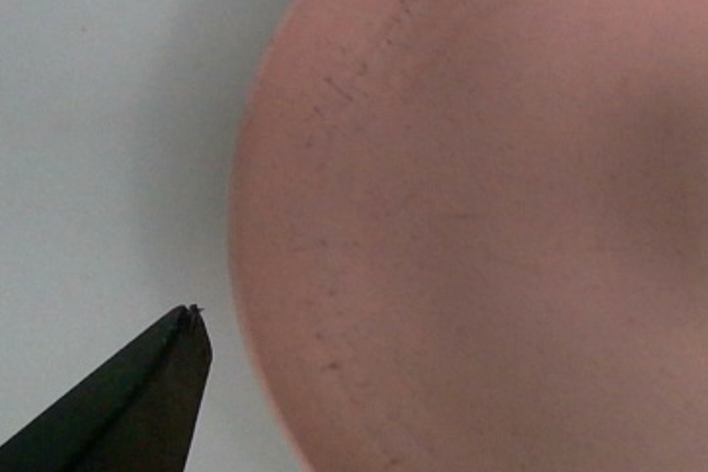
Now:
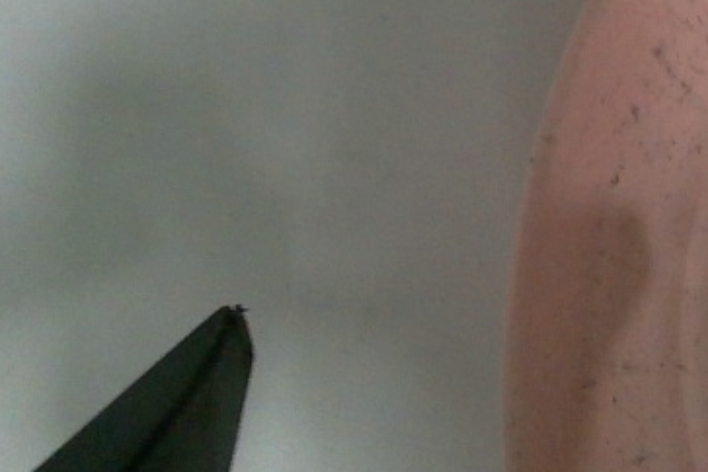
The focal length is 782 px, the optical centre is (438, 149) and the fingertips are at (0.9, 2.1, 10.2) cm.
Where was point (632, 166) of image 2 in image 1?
[316, 138]
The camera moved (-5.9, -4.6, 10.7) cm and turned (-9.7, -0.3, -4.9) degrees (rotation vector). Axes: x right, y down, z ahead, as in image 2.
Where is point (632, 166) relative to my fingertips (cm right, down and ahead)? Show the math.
Same point in image 1: (316, 138)
Lens distortion: small
With the camera's turn undone = (316, 138) rotated by (9.7, 0.3, 4.9) degrees = (325, -6)
Shift in x = 325 - 632 = -307 px
Pixels from centre = 325 - 438 = -113 px
Depth = (focal length × move right - pixels from centre × move ahead) / shift = (782 × (-5.9) - (-113) × 10.7) / (-307) = (-4613.8 - (-1209.1)) / (-307) = -3404.7 / (-307) = 11.1 cm
Right of the camera = (x - centre x) × depth / focal length = (632 - 438) × 11.1 / 782 = 2.8 cm
Down from the camera = (y - centre y) × depth / focal length = (166 - 149) × 11.1 / 782 = 0.2 cm
From the fingertips = (right, down, depth) - fingertips = (2.8, 0.2, 11.1) - (0.9, 2.1, 10.2) = (1.9, -1.9, 0.9) cm
Between the fingers? no
